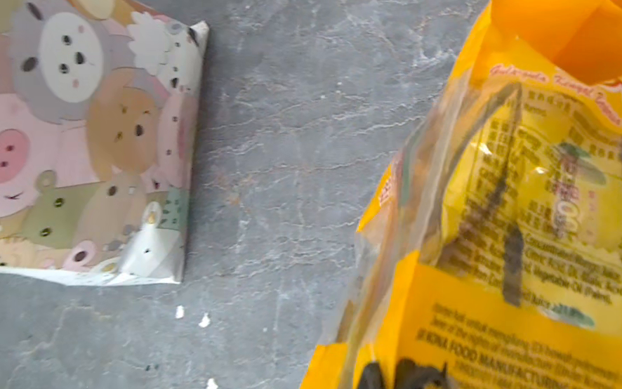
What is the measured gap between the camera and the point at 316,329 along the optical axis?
0.318m

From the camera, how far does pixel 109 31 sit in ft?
1.053

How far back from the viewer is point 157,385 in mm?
412

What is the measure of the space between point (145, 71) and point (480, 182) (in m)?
0.288

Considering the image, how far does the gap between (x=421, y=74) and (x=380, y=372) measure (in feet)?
0.726

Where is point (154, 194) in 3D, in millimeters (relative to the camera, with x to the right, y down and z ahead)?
(-105, -4, 359)

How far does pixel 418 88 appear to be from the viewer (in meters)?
0.283

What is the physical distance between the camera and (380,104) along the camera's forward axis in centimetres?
30.0

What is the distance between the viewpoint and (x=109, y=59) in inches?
12.56

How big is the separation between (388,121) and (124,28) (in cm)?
18.7

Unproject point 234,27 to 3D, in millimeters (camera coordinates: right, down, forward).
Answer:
(-61, -134, 402)

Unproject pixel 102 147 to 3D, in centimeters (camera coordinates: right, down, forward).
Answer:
(-12.5, -3.1, 32.0)

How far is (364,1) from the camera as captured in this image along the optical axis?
0.316m

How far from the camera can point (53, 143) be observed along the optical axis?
29.4cm

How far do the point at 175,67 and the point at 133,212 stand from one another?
0.337 ft

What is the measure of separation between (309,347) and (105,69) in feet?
0.682

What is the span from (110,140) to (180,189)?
7.6cm

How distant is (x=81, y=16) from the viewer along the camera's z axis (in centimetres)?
30.5
